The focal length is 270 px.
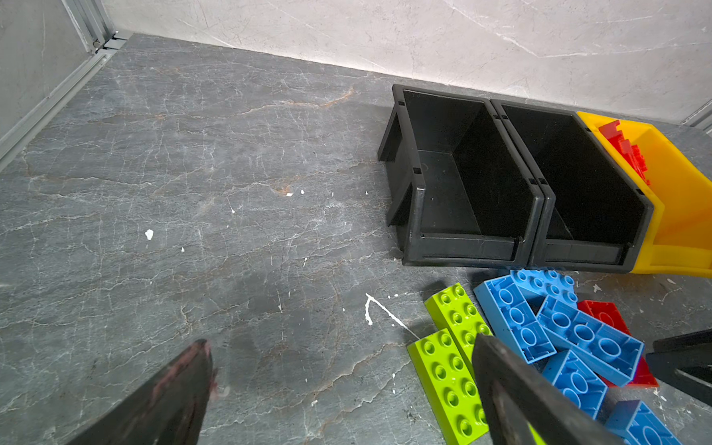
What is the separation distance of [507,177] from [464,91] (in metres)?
0.293

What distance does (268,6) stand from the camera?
15.73 inches

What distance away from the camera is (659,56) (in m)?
0.501

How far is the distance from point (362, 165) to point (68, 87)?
39.5 cm

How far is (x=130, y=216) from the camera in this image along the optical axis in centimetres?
24.0

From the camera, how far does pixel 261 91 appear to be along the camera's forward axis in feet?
1.214

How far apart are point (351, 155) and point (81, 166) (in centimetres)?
28.3

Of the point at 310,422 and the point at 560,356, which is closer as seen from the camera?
the point at 310,422

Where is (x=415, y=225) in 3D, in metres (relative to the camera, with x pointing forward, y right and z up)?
(0.233, 0.050, -0.002)

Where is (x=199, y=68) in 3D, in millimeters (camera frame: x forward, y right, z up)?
(371, -229, 210)

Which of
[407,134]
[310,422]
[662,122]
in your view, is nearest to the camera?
[310,422]

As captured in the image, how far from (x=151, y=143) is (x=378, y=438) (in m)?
0.343

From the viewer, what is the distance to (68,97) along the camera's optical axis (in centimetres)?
30.6

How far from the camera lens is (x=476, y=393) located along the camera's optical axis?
8.01 inches

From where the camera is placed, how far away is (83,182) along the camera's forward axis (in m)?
0.246

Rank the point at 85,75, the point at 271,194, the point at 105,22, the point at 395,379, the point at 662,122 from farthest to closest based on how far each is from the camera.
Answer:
the point at 662,122 → the point at 105,22 → the point at 85,75 → the point at 271,194 → the point at 395,379

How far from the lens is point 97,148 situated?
0.884 feet

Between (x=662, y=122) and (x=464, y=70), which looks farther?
(x=662, y=122)

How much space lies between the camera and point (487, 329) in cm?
23.4

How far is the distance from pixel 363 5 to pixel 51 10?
0.441m

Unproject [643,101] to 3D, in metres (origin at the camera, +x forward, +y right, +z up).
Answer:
(0.572, 0.602, 0.237)

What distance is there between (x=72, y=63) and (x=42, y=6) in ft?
0.224

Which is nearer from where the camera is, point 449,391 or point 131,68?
point 449,391
